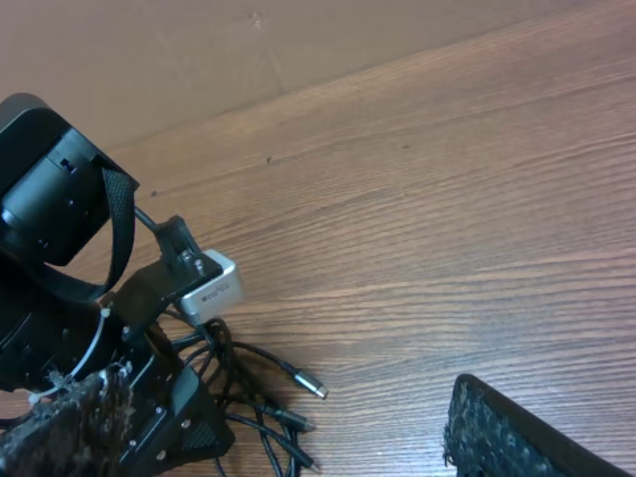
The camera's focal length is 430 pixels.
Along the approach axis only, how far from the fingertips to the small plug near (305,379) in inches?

8.0 inches.

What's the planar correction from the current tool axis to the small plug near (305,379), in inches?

Move 0.3 inches right and 7.3 inches down.

